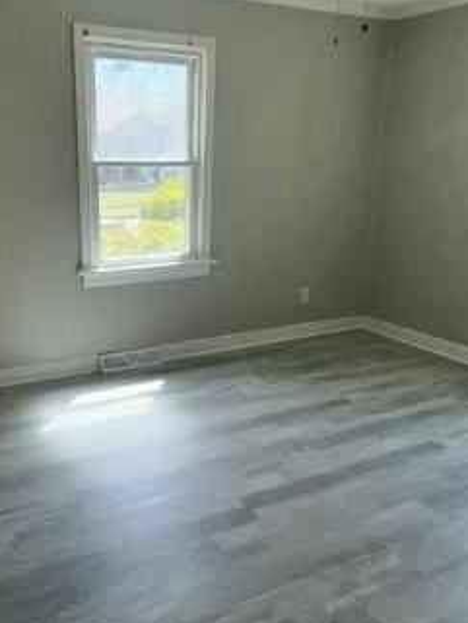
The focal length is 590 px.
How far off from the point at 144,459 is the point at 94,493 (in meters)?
0.38

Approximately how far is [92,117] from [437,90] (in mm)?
2499

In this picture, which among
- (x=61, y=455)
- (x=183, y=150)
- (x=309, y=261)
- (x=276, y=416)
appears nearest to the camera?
(x=61, y=455)

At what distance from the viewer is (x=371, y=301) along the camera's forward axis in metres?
5.26

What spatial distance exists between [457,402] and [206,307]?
5.92 ft

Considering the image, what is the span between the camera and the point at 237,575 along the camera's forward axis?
2.10 m

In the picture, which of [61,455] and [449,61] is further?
[449,61]

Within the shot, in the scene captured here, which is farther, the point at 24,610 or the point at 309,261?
the point at 309,261

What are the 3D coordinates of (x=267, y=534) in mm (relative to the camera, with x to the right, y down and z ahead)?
(119, 905, 2348)

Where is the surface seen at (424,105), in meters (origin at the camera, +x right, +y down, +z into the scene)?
(1.35, -1.47, 4.65)

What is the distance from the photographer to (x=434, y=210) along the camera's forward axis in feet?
15.4

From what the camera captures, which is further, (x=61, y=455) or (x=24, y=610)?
(x=61, y=455)

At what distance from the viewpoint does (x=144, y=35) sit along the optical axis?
3.72 metres

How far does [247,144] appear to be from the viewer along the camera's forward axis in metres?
4.34

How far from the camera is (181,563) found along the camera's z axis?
84.1 inches

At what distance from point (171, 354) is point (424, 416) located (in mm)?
1742

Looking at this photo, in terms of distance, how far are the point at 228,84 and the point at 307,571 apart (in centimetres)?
319

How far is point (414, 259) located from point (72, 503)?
133 inches

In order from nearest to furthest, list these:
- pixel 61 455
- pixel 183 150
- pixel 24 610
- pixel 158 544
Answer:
1. pixel 24 610
2. pixel 158 544
3. pixel 61 455
4. pixel 183 150

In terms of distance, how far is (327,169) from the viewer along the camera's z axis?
479 cm

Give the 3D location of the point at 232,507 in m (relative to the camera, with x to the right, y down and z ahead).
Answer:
(-0.02, 0.85, 2.51)

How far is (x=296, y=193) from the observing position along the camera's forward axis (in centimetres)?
468

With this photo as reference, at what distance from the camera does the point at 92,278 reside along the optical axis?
152 inches
